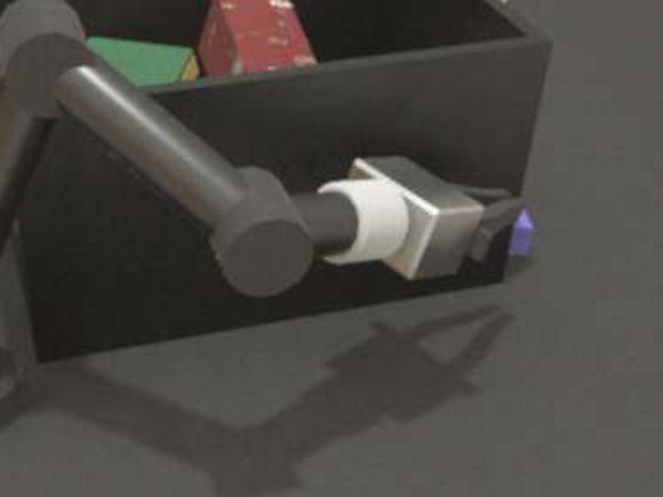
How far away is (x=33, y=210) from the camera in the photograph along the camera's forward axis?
732 millimetres

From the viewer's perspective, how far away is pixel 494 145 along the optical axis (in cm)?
84.6

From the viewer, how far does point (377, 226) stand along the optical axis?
0.678 meters

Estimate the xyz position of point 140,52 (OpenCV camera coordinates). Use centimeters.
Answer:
(-16.3, -16.7, 90.5)

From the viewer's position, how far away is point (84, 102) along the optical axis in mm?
615

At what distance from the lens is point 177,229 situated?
0.785 m

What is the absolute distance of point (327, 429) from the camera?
774mm

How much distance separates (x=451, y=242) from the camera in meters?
0.719

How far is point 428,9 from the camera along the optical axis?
96.8cm

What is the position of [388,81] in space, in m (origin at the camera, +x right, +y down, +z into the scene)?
(0.040, -0.119, 0.778)

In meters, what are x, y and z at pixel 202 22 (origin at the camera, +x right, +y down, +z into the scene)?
(-0.123, -0.214, 1.014)

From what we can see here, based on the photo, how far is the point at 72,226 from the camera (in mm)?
751
